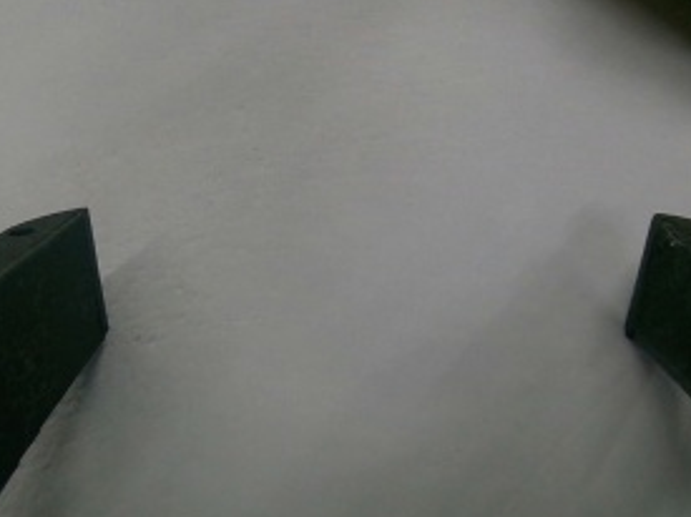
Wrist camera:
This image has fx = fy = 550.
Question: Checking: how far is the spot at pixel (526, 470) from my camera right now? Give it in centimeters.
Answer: That's 9.0 centimeters.

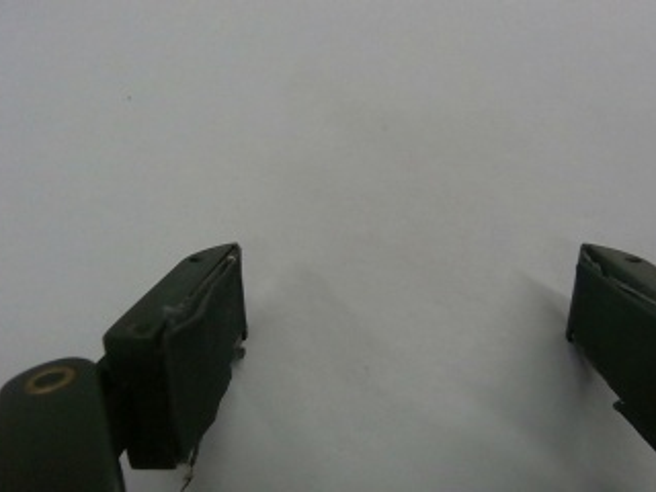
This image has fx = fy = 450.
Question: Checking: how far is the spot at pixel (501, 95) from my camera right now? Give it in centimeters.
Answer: That's 13.8 centimeters.

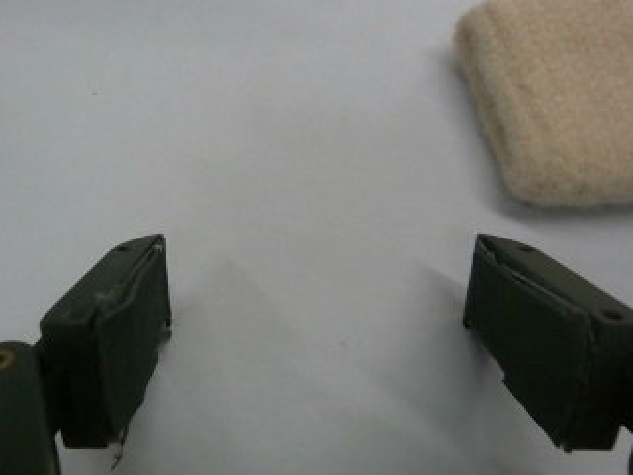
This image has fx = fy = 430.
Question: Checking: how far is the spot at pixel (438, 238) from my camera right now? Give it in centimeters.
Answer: That's 12.0 centimeters.

